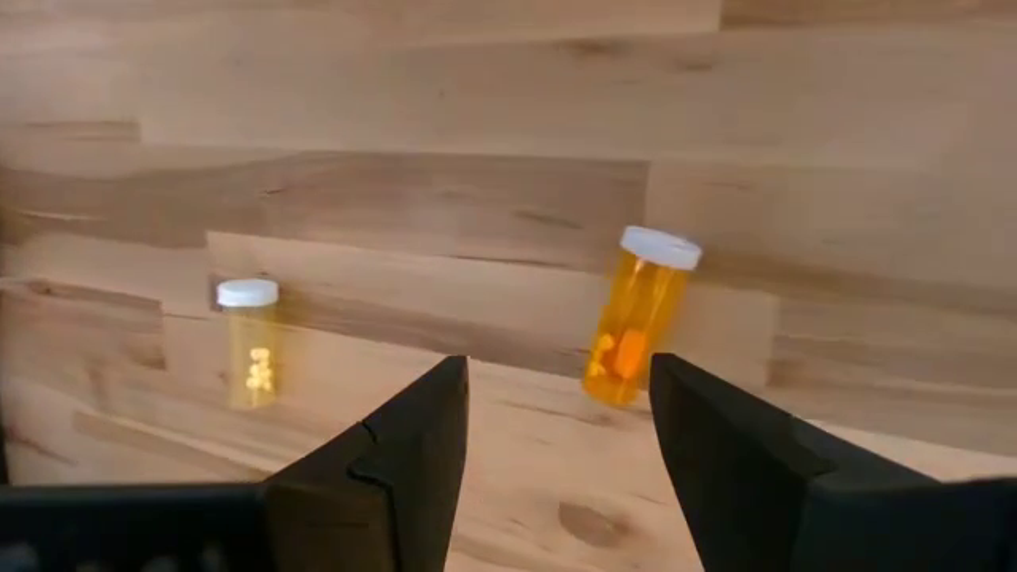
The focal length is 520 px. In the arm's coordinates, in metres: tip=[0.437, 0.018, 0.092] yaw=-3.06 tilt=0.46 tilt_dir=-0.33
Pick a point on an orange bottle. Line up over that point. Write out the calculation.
Orange bottle: pixel (638, 318)
Where the gripper would land: (644, 301)
Error right in the image ≈ -0.003 m
Error up in the image ≈ -0.007 m
Image right, in the arm's axes = (cos(yaw), sin(yaw)) = (cos(-3.06), sin(-3.06)) = (-0.997, -0.082)
Image up, in the arm's axes = (-sin(yaw), cos(yaw)) = (0.082, -0.997)
Move = error right · image right + error up · image up = -0.003 · (-0.997, -0.082) + (-0.007) · (0.082, -0.997) = (0.002, 0.007) m
Target = tip + move = (0.437, 0.018) + (0.002, 0.007) = (0.439, 0.025) m
Distance to move = √(0.002² + 0.007²) = 0.007 m
Lined up before moving (within 0.02 m)? 0.007 < 0.02, so yes
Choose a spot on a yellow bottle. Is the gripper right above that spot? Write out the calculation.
Yellow bottle: pixel (247, 337)
Where the gripper would land: (644, 301)
Error right in the image ≈ -0.200 m
Error up in the image ≈ -0.035 m
Image right, in the arm's axes = (cos(yaw), sin(yaw)) = (cos(-3.06), sin(-3.06)) = (-0.997, -0.082)
Image up, in the arm's axes = (-sin(yaw), cos(yaw)) = (0.082, -0.997)
Move = error right · image right + error up · image up = -0.200 · (-0.997, -0.082) + (-0.035) · (0.082, -0.997) = (0.197, 0.051) m
Target = tip + move = (0.437, 0.018) + (0.197, 0.051) = (0.634, 0.069) m
Distance to move = √(0.197² + 0.051²) = 0.203 m
Lined up (within 0.02 m)? 0.203 ≥ 0.02, so no
